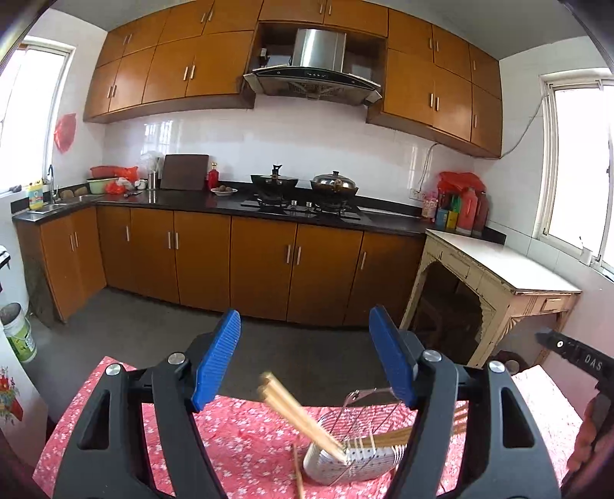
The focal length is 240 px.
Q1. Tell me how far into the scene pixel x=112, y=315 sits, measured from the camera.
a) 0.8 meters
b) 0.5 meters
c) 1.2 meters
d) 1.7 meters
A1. c) 1.2 meters

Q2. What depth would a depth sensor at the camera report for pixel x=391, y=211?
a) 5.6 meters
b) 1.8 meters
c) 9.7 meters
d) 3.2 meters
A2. b) 1.8 meters

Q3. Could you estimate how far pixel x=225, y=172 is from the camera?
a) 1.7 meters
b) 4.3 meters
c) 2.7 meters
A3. a) 1.7 meters

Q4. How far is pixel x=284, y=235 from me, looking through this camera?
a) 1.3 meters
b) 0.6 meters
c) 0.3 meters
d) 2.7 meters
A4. a) 1.3 meters

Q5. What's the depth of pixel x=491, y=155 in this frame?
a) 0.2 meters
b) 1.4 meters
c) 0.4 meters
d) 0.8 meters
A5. b) 1.4 meters

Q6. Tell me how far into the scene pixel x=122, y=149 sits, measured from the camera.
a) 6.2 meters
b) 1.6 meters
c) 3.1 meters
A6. b) 1.6 meters

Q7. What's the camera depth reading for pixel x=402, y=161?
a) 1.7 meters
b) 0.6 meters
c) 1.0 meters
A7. a) 1.7 meters

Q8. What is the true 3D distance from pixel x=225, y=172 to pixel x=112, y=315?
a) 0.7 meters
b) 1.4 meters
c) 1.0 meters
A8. b) 1.4 meters

